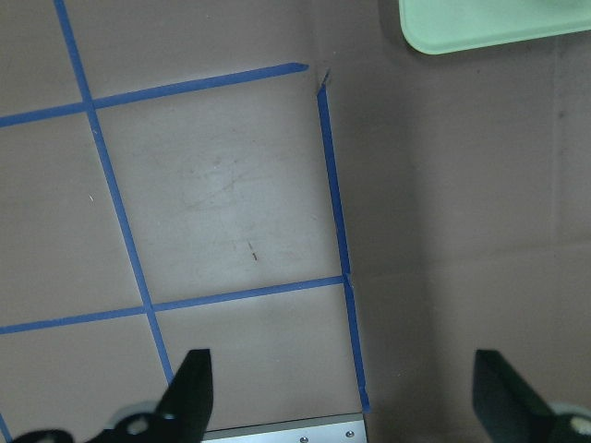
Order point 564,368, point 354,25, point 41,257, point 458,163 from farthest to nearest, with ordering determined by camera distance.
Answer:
point 564,368
point 41,257
point 458,163
point 354,25

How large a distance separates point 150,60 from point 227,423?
47.2cm

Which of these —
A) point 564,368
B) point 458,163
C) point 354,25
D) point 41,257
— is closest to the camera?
point 354,25

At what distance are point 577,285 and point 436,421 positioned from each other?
25.7 cm

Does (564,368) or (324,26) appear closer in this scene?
(324,26)

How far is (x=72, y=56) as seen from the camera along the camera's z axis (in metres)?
0.447

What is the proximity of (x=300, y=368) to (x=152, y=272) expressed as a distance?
0.225 metres

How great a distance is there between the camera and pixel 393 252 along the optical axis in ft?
1.686

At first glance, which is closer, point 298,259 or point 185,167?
point 185,167

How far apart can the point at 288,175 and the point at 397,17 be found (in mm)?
197

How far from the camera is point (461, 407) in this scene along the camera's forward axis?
584mm

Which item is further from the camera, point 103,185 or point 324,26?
point 103,185

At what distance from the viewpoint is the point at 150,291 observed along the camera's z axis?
20.88 inches

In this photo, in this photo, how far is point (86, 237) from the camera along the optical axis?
50.8cm

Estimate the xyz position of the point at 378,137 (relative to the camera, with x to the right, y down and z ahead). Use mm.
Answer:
(82, -90, 472)

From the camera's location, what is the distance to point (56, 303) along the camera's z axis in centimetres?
53.5

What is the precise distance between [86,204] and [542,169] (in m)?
0.518

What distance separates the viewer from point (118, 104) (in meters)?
0.461

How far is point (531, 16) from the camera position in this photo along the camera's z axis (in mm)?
431

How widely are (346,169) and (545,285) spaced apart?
28.6 centimetres

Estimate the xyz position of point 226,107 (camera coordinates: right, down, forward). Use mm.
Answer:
(-82, -121, 462)

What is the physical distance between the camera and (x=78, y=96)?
45.9 centimetres

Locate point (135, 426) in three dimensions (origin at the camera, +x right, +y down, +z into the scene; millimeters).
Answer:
(-37, 46, 95)
